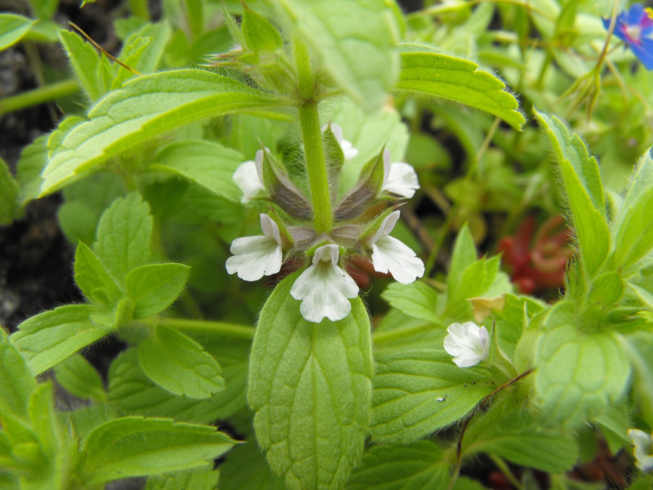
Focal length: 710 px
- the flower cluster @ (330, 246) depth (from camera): 5.5 centimetres.
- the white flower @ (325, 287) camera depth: 5.5 centimetres.
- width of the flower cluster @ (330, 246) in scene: 1.6 centimetres.
